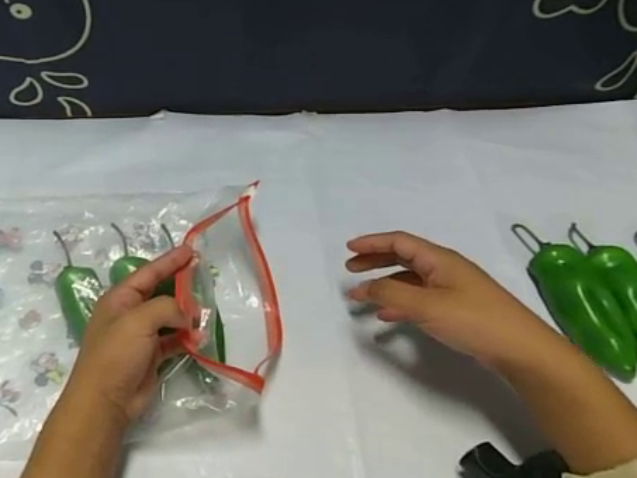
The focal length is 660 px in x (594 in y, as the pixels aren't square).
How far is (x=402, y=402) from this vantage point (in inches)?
21.35

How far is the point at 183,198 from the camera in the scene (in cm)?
61.0

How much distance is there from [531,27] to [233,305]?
40.2 centimetres

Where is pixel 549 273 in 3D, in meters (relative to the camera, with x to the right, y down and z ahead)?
(0.185, 0.031, 0.616)

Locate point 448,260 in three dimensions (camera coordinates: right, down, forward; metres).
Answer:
(0.086, 0.016, 0.491)

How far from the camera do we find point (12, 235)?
0.56m

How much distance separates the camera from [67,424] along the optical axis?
0.40 m

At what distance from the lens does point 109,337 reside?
1.367 feet

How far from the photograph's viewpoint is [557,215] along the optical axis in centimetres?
68.2

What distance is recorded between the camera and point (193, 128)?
2.321 feet

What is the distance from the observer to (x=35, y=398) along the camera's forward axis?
48.9 centimetres

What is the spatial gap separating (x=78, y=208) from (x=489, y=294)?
1.176 ft

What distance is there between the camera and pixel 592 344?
58.4 centimetres

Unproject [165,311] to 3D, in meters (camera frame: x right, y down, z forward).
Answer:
(-0.102, 0.055, 0.438)

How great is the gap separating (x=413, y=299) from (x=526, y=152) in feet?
1.13
